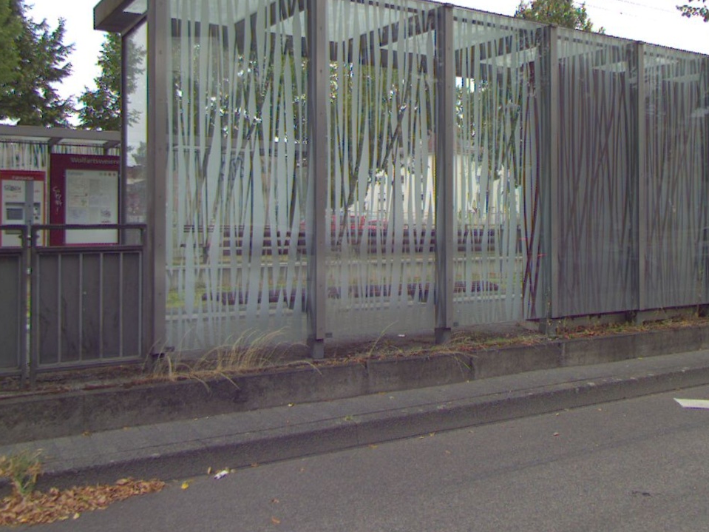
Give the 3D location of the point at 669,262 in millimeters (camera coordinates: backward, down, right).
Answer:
(-7633, -48, 3260)

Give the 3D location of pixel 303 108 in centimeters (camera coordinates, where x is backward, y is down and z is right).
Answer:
(-528, -111, -37)

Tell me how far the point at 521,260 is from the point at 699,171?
2566mm

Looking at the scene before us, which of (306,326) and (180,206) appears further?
(306,326)

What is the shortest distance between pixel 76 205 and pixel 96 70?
40.5 ft

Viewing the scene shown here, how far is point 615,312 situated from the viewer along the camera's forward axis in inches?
289

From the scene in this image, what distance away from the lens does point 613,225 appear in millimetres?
7262

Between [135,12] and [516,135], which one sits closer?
[135,12]

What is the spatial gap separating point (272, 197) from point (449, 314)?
6.32 ft

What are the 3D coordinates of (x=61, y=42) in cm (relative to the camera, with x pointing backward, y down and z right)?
(-2545, -771, -1052)

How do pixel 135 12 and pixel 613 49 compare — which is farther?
pixel 613 49

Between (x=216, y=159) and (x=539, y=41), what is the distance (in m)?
3.31

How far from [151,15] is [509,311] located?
4437 millimetres

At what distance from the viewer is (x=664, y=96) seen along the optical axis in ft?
24.9

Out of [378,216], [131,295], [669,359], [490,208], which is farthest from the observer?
[669,359]

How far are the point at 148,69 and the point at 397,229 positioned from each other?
232 cm

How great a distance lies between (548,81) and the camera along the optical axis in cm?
658

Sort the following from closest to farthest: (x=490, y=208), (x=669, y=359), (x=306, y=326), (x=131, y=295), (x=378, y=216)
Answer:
(x=131, y=295) → (x=306, y=326) → (x=378, y=216) → (x=490, y=208) → (x=669, y=359)

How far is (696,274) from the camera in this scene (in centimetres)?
783

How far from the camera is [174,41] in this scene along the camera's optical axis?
460 cm

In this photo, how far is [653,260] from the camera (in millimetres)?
7554

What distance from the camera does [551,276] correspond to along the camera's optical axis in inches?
266

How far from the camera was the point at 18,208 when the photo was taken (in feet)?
49.6
